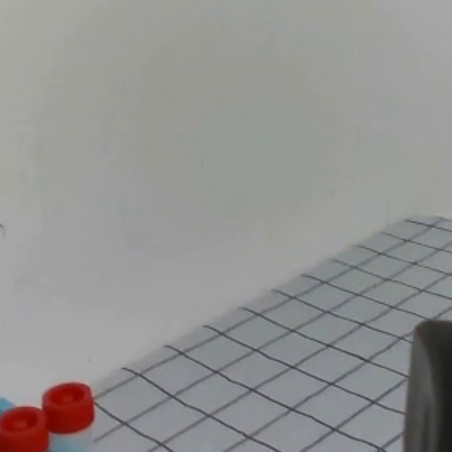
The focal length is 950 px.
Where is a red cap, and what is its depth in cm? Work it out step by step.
Pixel: (67, 402)
Edges: (45, 412), (94, 403)
Apparent size = √((94 - 45)² + (412 - 403)²) = 50 px
Actual size ≈ 2.6 cm
Distance = focal length × actual size / apparent size = 950 × 2.6 / 50 = 49.4 cm
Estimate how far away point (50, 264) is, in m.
0.68
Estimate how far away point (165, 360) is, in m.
0.76
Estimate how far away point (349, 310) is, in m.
0.83
